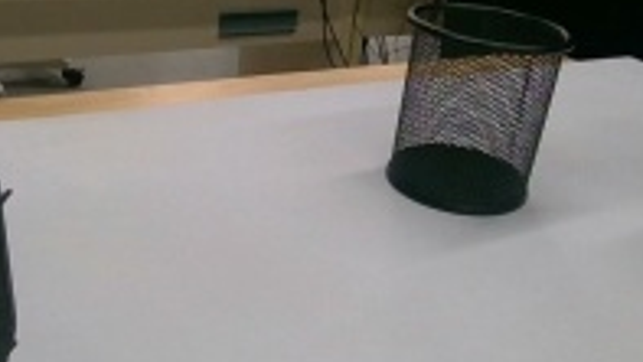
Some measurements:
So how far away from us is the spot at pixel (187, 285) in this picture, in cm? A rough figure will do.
Approximately 31cm
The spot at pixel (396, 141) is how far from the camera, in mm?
Approximately 412mm
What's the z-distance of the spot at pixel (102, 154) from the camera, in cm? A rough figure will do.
Approximately 41cm
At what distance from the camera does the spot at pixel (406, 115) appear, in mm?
Approximately 403mm
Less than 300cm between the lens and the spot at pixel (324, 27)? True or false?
True
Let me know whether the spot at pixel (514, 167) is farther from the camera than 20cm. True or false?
True
